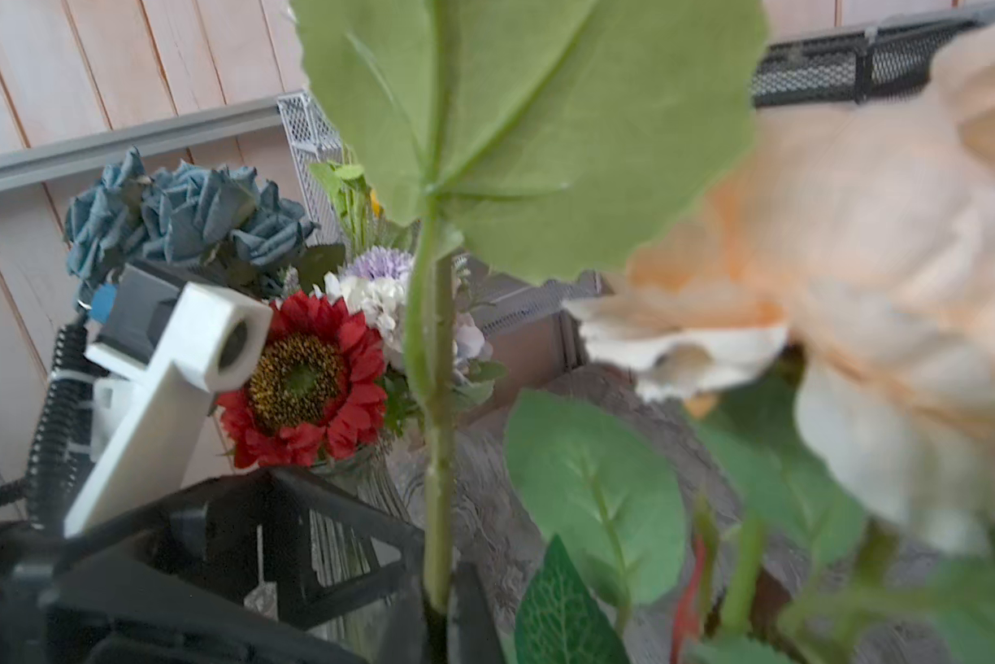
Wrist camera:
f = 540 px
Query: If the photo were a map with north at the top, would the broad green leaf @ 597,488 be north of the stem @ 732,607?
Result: Yes.
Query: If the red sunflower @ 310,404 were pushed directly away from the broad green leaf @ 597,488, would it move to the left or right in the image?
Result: Left.
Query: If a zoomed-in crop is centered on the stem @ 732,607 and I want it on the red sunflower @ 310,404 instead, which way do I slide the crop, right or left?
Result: Left.
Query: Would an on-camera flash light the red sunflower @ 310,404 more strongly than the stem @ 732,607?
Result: No.
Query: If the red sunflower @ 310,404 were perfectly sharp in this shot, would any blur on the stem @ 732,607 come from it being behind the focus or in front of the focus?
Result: In front of the focus.
